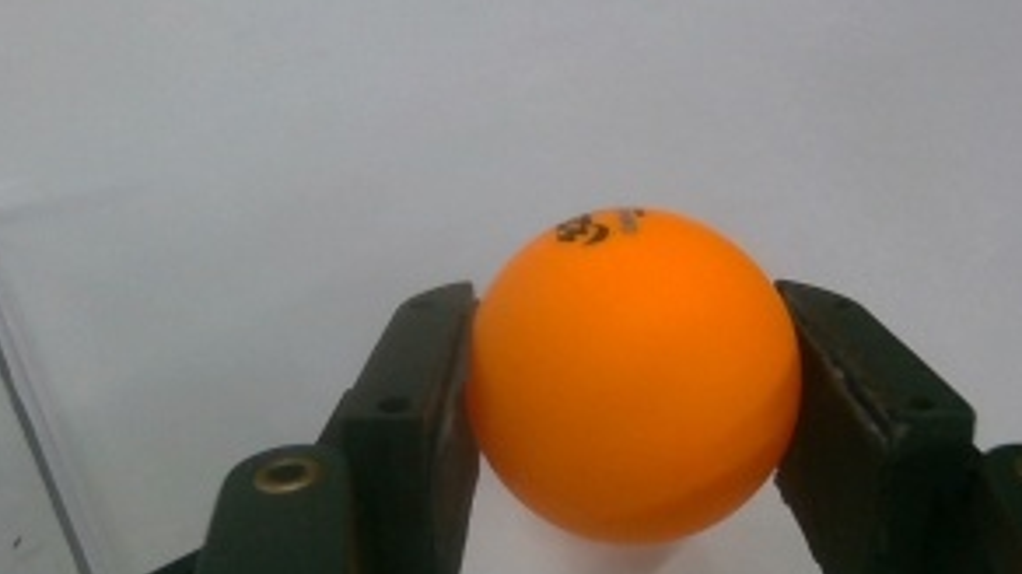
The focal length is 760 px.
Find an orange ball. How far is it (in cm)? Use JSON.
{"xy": [635, 379], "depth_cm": 6.7}
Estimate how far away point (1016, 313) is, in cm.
29.7
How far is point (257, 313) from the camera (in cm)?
22.5
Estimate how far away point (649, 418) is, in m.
0.067
